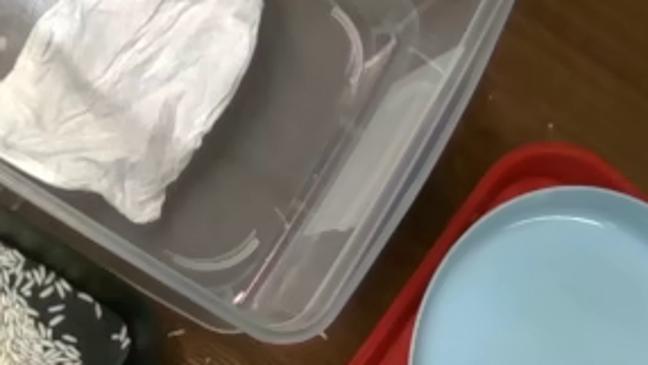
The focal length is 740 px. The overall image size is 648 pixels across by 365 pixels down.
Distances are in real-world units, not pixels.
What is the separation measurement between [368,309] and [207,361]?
0.254 feet

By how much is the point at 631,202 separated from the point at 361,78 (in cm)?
14.4

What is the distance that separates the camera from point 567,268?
36.9cm

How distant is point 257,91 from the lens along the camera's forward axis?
1.129 feet

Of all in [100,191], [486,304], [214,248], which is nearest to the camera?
[100,191]

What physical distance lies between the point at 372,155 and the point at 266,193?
5.8 centimetres

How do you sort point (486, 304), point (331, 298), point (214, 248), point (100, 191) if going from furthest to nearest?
1. point (486, 304)
2. point (214, 248)
3. point (100, 191)
4. point (331, 298)

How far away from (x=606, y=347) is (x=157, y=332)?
0.216 m

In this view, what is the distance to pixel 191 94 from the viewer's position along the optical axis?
11.77 inches

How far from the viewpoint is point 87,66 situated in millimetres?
295

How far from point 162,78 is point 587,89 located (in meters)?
0.232

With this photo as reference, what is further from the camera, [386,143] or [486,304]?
[486,304]

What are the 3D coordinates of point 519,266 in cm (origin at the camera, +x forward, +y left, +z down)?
(36.1, -9.3, 4.0)

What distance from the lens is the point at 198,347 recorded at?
31.5 centimetres

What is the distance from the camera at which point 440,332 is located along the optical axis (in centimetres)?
34.2

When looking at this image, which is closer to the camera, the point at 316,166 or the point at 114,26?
the point at 114,26

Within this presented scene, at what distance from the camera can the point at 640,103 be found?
0.411 meters

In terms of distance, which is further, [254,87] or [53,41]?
[254,87]

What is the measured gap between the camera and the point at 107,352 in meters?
0.302

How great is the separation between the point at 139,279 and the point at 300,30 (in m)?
0.142

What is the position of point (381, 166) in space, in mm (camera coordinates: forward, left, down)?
(274, -21, -6)

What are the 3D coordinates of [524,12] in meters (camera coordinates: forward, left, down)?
(0.402, -0.106, -0.090)

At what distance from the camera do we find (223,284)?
1.045 ft
